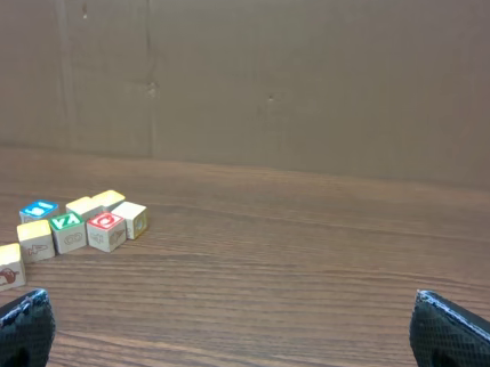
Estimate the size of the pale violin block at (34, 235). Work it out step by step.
Physical span ≈ 3.8 cm
Edge pixels: (32, 223), (39, 258)
Span in the image = √((39 - 32)² + (258 - 223)²) = 36 px
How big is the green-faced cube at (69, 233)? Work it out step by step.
Physical span ≈ 4.0 cm
Edge pixels: (65, 215), (74, 250)
Span in the image = √((74 - 65)² + (250 - 215)²) = 36 px
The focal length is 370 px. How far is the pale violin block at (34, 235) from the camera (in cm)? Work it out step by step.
Depth = focal length × physical span / span in the image = 370 × 3.8 / 36 = 39.1 cm
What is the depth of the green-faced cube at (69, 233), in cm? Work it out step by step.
Depth = focal length × physical span / span in the image = 370 × 4.0 / 36 = 41.1 cm
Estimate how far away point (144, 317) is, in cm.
32.6
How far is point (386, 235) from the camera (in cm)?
46.7
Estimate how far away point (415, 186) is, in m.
0.60
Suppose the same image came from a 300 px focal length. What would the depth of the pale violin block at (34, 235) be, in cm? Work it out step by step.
Depth = focal length × physical span / span in the image = 300 × 3.8 / 36 = 31.7 cm
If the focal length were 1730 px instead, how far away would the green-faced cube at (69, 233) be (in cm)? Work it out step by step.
Depth = focal length × physical span / span in the image = 1730 × 4.0 / 36 = 192.2 cm
